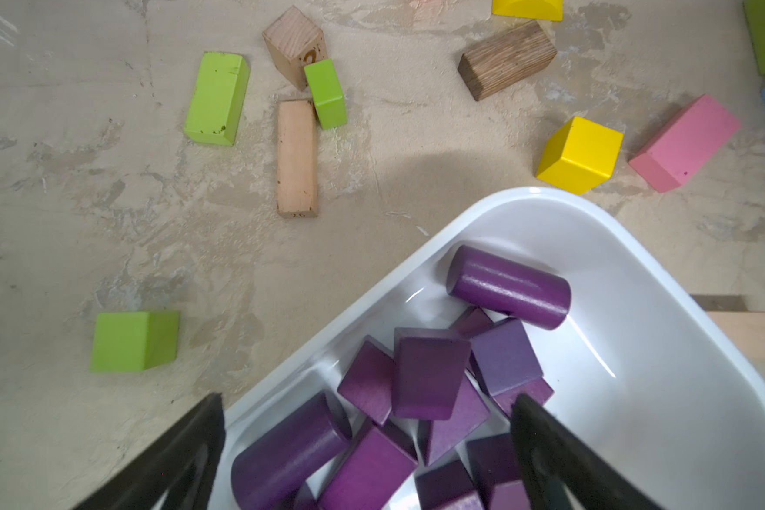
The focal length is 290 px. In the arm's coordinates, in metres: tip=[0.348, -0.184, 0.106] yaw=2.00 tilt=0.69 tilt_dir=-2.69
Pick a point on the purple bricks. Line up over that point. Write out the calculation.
Purple bricks: pixel (429, 371)
Spot straight below the gripper: (370, 370)
Error right in the picture ~ 0.028 m
Error up in the picture ~ 0.003 m
Picture right, in the arm's axes = (cos(yaw), sin(yaw)) = (cos(2.00), sin(2.00)) = (-0.416, 0.909)
Picture up, in the arm's axes = (-sin(yaw), cos(yaw)) = (-0.909, -0.416)
Move = error right * picture right + error up * picture up = 0.028 * (-0.416, 0.909) + 0.003 * (-0.909, -0.416) = (-0.014, 0.024) m
Goal = tip + move = (0.348, -0.184) + (-0.014, 0.024) = (0.334, -0.160) m
Distance to move = sqrt((-0.014)**2 + 0.024**2) = 0.028 m
Already lined up (within 0.02 m)? 0.028 >= 0.02, so no
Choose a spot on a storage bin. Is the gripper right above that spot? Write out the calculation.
Storage bin: pixel (642, 350)
Spot straight below the gripper: (370, 370)
Error right in the picture ~ 0.139 m
Error up in the picture ~ 0.010 m
Picture right, in the arm's axes = (cos(yaw), sin(yaw)) = (cos(2.00), sin(2.00)) = (-0.416, 0.909)
Picture up, in the arm's axes = (-sin(yaw), cos(yaw)) = (-0.909, -0.416)
Move = error right * picture right + error up * picture up = 0.139 * (-0.416, 0.909) + 0.010 * (-0.909, -0.416) = (-0.067, 0.122) m
Goal = tip + move = (0.348, -0.184) + (-0.067, 0.122) = (0.281, -0.062) m
Distance to move = sqrt((-0.067)**2 + 0.122**2) = 0.139 m
Lined up (within 0.02 m)? 0.139 >= 0.02, so no
